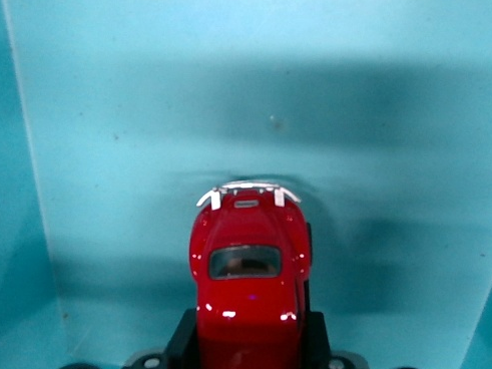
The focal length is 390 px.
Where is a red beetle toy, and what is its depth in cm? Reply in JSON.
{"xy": [252, 236], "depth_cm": 13.2}
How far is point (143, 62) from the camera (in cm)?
15.4
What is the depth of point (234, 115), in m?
0.161
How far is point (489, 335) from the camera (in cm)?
18.0
